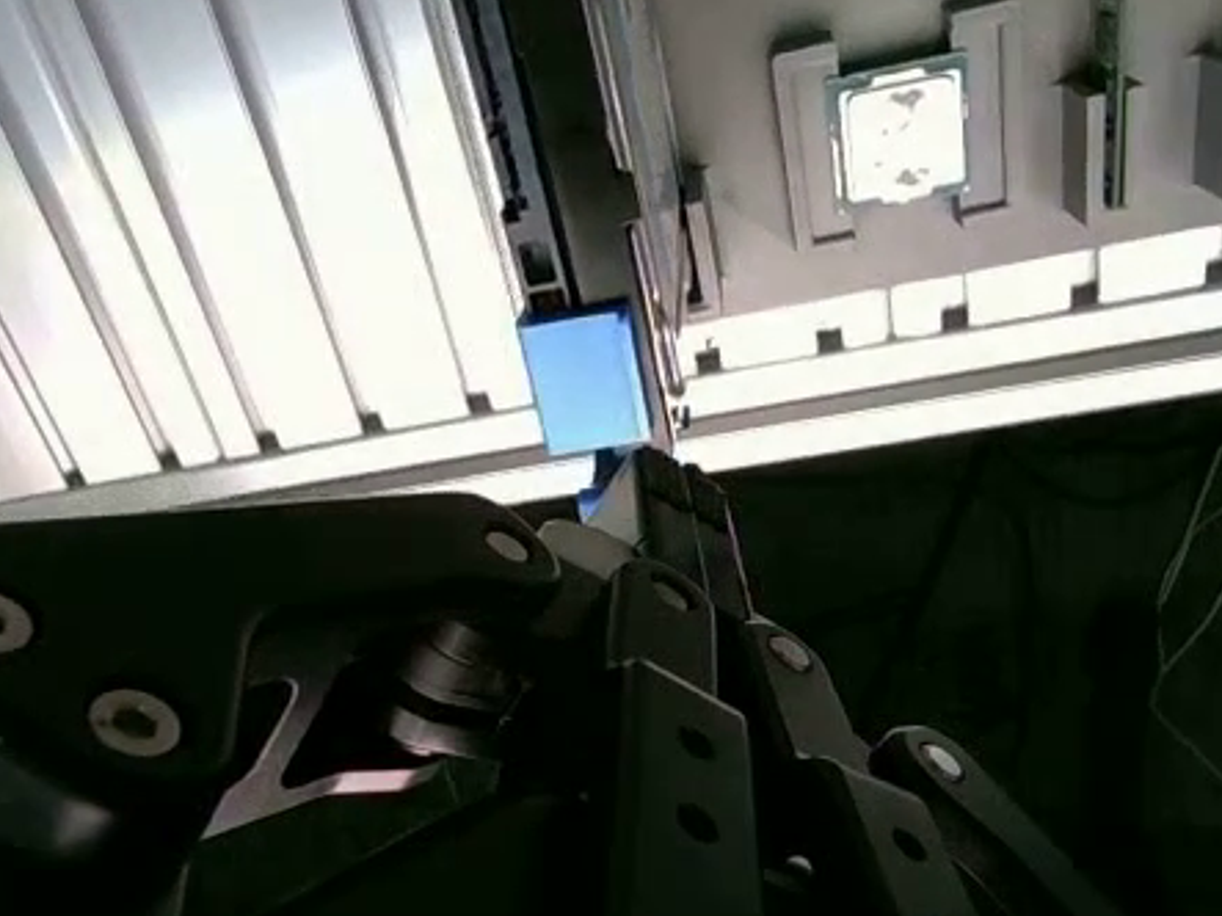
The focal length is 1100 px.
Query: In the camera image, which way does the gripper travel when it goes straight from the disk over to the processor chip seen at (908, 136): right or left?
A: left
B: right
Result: B: right
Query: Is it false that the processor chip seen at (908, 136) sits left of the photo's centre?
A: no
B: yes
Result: B: yes
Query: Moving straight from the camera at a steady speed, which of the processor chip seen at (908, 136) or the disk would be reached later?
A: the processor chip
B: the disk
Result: A: the processor chip
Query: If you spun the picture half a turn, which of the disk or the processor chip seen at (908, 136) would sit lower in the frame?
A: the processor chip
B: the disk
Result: A: the processor chip
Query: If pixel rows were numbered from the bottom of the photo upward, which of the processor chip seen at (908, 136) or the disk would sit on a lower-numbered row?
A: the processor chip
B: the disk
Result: B: the disk
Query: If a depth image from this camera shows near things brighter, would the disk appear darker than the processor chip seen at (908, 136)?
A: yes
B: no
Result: B: no
